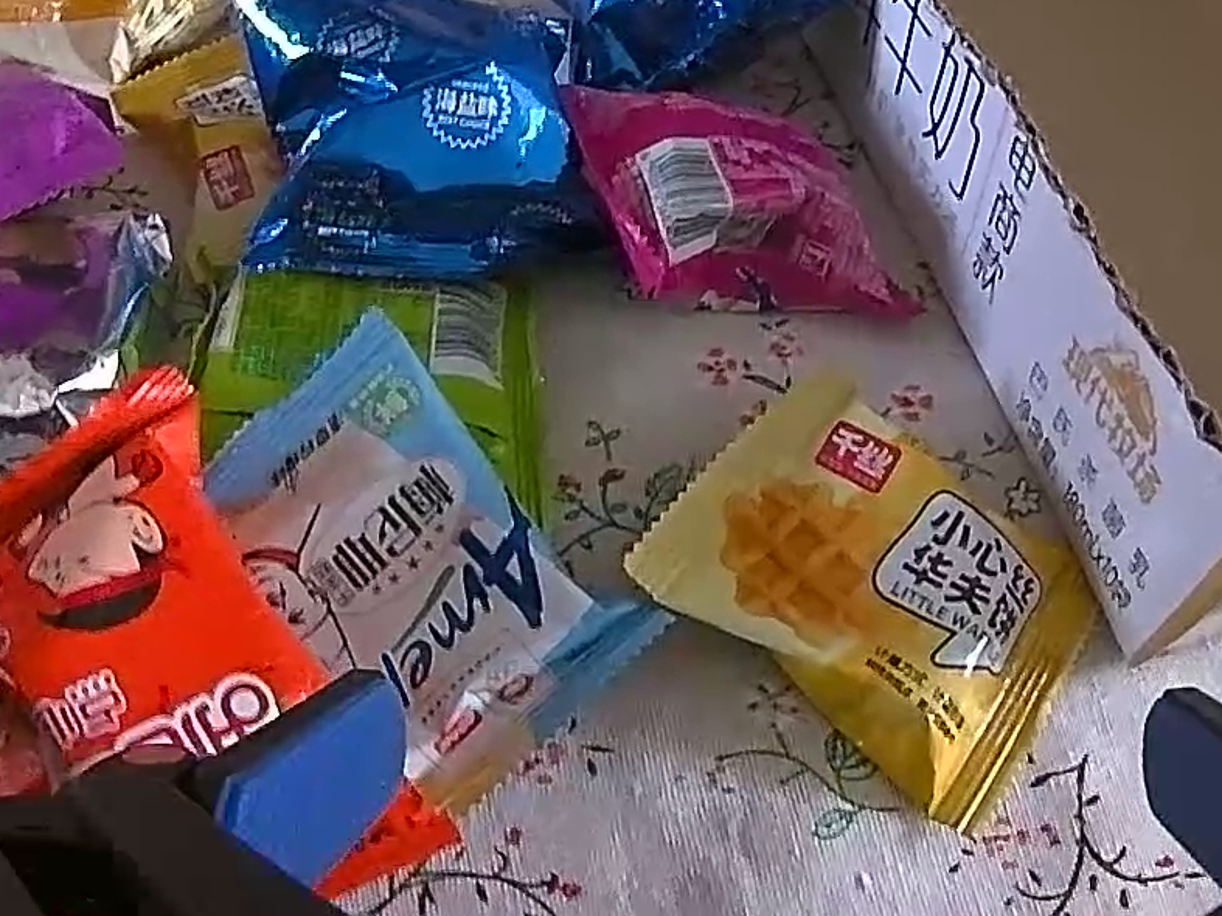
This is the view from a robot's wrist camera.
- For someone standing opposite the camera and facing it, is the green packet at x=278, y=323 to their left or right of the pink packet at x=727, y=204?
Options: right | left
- right
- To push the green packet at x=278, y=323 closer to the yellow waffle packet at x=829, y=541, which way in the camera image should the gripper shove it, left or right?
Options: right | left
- right
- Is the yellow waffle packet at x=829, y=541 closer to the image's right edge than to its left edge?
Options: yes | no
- yes
